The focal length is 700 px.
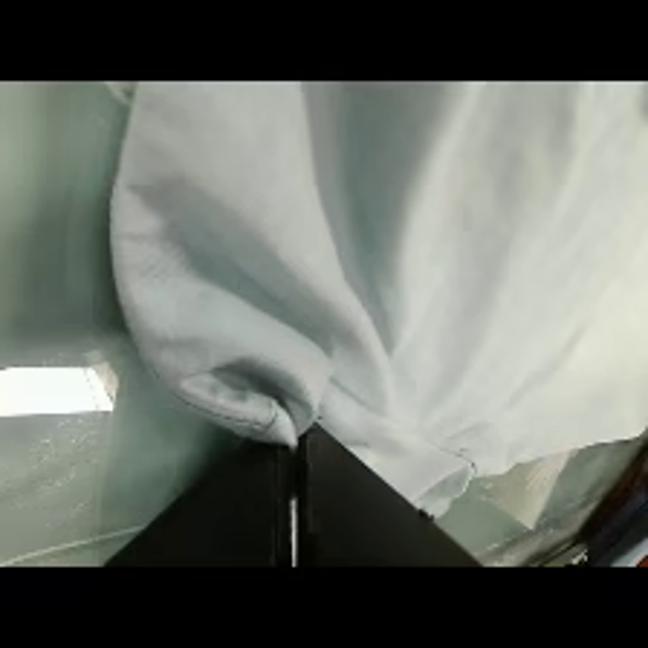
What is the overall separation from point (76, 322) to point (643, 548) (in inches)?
31.28

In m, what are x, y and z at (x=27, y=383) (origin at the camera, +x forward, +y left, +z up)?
(0.145, 0.057, -0.010)

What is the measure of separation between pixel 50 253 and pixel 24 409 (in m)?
0.037

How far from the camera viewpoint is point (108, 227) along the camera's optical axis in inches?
5.37

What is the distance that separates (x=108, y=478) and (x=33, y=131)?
0.094 metres

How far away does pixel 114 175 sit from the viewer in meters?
0.131

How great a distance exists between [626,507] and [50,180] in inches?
31.69

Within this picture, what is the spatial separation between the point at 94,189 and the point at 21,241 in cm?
1.6

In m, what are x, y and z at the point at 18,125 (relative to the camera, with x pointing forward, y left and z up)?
(0.116, 0.047, 0.035)

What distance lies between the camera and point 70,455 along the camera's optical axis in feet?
0.541

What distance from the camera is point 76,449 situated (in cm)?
16.5

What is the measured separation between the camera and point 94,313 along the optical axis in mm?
146

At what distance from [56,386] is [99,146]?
54 millimetres

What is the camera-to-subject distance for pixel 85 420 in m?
0.161

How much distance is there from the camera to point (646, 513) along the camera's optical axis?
771 mm

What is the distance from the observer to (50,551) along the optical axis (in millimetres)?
180

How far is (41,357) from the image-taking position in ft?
0.471

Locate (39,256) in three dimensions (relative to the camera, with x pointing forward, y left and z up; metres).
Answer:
(0.131, 0.049, 0.015)
